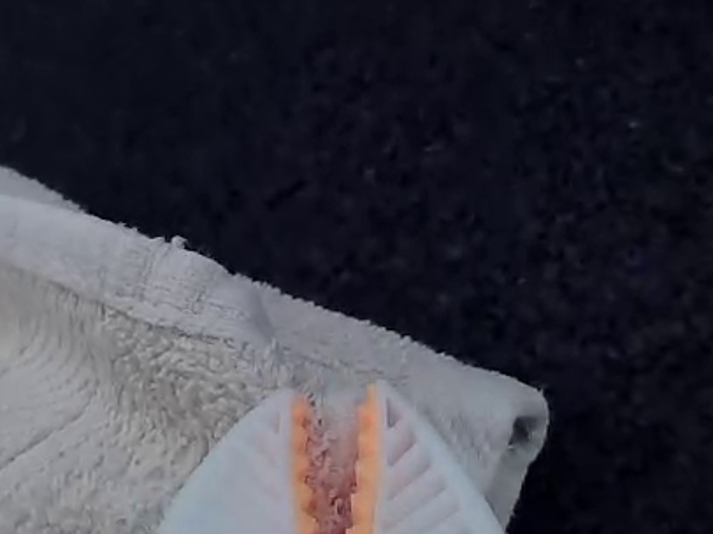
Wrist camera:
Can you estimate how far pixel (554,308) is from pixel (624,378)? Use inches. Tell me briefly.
Looks like 0.7 inches.
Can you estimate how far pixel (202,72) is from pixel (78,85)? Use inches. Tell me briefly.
Looks like 1.3 inches.
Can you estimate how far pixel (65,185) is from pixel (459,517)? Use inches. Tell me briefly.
Looks like 5.8 inches.
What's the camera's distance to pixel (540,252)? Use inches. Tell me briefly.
Maybe 6.5 inches.
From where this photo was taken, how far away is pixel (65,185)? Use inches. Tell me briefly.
8.0 inches from the camera.
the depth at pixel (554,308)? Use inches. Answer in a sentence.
That's 6.3 inches.
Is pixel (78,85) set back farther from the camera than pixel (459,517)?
yes
